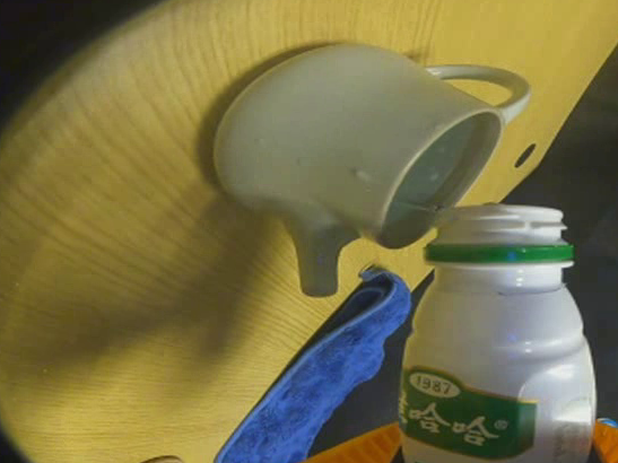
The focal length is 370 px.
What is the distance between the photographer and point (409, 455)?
3.47 inches

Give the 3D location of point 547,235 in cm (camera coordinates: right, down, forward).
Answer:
(5.7, -0.1, 7.7)

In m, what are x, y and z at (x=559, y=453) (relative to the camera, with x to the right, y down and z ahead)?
(0.061, 0.065, 0.063)

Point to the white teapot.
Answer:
(359,141)

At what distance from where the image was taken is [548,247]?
7.4 centimetres

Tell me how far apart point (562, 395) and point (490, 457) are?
0.026m

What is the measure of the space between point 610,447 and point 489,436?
5.0 cm

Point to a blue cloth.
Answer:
(323, 375)

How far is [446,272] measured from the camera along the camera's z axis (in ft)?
0.284

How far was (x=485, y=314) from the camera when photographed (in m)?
0.076

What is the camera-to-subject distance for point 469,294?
8.0 cm

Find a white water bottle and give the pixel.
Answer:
(497, 386)

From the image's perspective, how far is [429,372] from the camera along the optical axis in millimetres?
80

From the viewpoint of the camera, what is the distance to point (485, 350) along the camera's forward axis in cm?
7.2

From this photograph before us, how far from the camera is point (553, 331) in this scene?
0.069m
